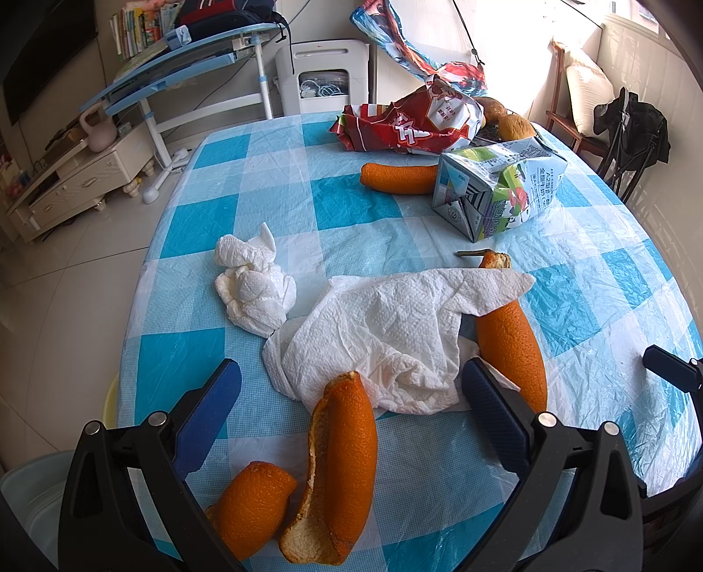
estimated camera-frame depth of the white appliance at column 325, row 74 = 0.831 meters.
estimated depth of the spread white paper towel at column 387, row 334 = 0.109 meters.
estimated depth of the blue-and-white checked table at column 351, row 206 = 0.175 meters.
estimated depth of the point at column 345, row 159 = 0.208 meters.
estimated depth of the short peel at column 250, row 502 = 0.065 meters.
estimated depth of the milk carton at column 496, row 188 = 0.125 meters.
